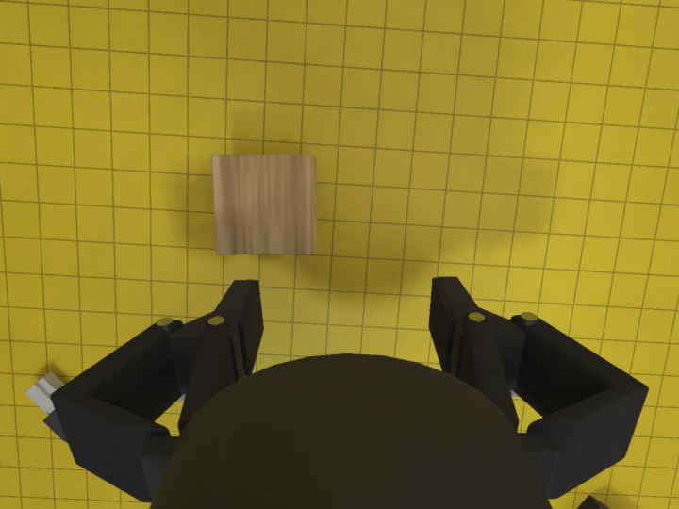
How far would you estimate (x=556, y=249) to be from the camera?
20.9 centimetres

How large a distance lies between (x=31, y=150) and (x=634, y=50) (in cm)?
26.8

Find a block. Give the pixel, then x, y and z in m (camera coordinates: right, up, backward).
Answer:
(264,204), at (-0.028, 0.019, -0.166)

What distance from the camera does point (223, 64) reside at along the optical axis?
0.632 feet

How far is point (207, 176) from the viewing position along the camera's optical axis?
201 mm

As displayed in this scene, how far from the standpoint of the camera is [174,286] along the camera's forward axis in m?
0.209

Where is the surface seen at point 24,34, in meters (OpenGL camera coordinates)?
(-0.134, 0.093, -0.189)

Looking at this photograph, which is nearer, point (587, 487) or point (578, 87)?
point (578, 87)

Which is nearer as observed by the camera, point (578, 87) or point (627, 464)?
point (578, 87)

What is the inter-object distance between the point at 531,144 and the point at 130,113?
178 millimetres

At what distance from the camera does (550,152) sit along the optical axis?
0.659 ft

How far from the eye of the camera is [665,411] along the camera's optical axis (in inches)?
8.82

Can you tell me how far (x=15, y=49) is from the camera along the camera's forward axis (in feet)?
0.624

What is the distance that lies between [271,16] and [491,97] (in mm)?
101

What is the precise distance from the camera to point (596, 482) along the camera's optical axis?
0.230m

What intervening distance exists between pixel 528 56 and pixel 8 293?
259mm

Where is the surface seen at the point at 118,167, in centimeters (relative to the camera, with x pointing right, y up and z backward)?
(-9.9, 3.9, -19.9)

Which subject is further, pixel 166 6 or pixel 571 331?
pixel 571 331
